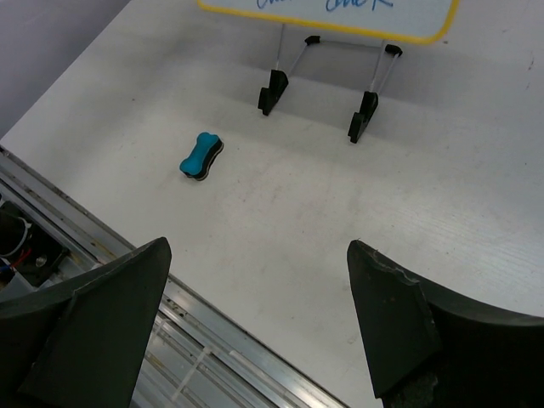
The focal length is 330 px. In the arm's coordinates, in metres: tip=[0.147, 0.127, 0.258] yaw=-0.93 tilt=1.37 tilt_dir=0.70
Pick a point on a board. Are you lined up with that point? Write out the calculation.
Board: pixel (418, 21)
Where the gripper would land if lowered vertically: (330, 325)
Gap right in the picture: about 0.122 m
Gap up in the picture: about 0.246 m
Picture right, in the arm's axes = (cos(yaw), sin(yaw)) = (cos(-0.93), sin(-0.93)) = (0.598, -0.802)
Picture up, in the arm's axes = (-sin(yaw), cos(yaw)) = (0.802, 0.598)
Move = gap right * picture right + gap up * picture up = 0.122 * (0.598, -0.802) + 0.246 * (0.802, 0.598) = (0.270, 0.049) m
Goal = tip + move = (0.147, 0.127) + (0.270, 0.049) = (0.417, 0.176) m
Distance to move = sqrt(0.270^2 + 0.049^2) = 0.274 m
Lined up (within 0.02 m)? 0.274 >= 0.02, so no
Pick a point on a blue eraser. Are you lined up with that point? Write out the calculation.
Blue eraser: pixel (195, 166)
Where the gripper would land if lowered vertically: (330, 325)
Gap right in the picture: about -0.173 m
Gap up in the picture: about 0.221 m
Picture right, in the arm's axes = (cos(yaw), sin(yaw)) = (cos(-0.93), sin(-0.93)) = (0.598, -0.802)
Picture up, in the arm's axes = (-sin(yaw), cos(yaw)) = (0.802, 0.598)
Move = gap right * picture right + gap up * picture up = -0.173 * (0.598, -0.802) + 0.221 * (0.802, 0.598) = (0.074, 0.271) m
Goal = tip + move = (0.147, 0.127) + (0.074, 0.271) = (0.221, 0.398) m
Distance to move = sqrt(0.074^2 + 0.271^2) = 0.281 m
Lined up (within 0.02 m)? 0.281 >= 0.02, so no
